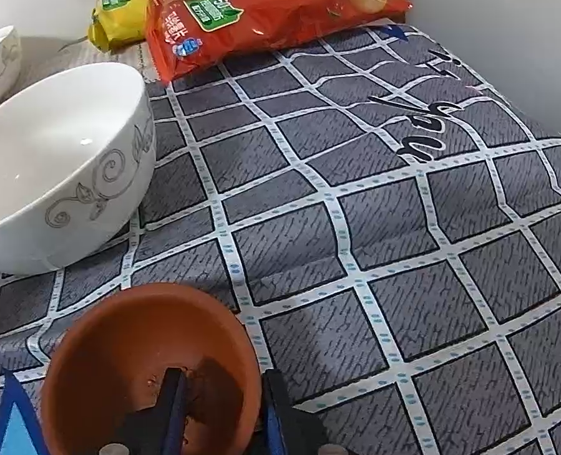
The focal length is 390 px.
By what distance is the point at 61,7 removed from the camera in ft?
1.21

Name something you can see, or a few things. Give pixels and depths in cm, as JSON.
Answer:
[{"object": "orange-brown bowl", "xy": [121, 357], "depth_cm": 11.6}]

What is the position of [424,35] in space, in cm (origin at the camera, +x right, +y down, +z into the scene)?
(12.5, -16.4, 28.1)

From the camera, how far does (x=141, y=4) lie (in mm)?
309

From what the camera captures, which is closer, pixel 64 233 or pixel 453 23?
pixel 64 233

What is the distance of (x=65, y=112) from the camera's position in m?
0.19

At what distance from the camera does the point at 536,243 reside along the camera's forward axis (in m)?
0.14

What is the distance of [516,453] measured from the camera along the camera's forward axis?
95 mm

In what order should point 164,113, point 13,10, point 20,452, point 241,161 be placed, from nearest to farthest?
point 20,452
point 241,161
point 164,113
point 13,10

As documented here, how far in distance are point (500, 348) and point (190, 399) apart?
0.11m

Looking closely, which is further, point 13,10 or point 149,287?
point 13,10

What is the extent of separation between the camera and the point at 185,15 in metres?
0.24

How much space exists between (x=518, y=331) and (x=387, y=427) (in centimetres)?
6.4

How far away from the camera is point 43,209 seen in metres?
0.11

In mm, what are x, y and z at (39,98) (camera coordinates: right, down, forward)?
(-135, -81, 183)

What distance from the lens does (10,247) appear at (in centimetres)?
11.8

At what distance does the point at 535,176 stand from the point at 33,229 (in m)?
0.23

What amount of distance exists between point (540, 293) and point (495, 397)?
0.05 metres
